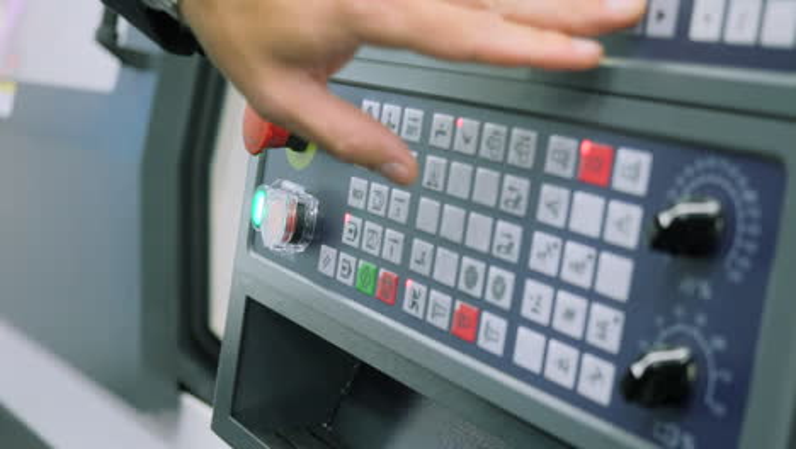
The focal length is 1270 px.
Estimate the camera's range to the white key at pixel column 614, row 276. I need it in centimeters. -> ~44.4 cm
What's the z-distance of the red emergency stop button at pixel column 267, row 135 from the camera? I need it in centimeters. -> ~57.8 cm
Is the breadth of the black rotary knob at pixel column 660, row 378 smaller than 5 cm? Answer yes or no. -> Yes
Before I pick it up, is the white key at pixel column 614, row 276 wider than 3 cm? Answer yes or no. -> No
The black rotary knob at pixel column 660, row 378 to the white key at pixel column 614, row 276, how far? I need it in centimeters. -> ~4.3 cm
